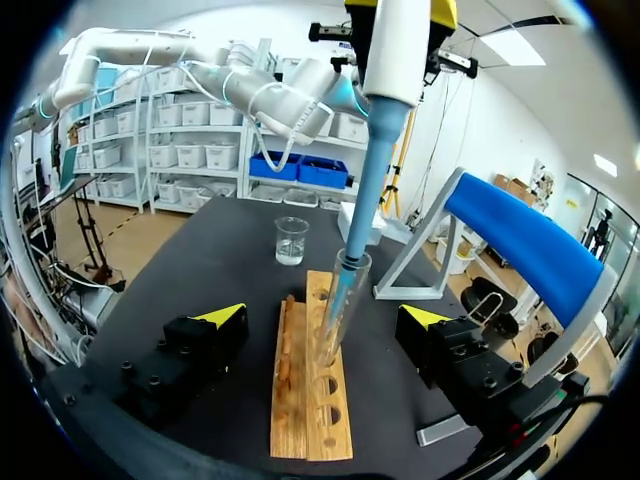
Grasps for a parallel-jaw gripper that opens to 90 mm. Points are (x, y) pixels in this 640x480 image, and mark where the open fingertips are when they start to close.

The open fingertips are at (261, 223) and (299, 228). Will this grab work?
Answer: No

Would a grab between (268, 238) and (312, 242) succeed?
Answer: Yes

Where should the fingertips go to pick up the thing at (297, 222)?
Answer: [[269, 235], [311, 240]]

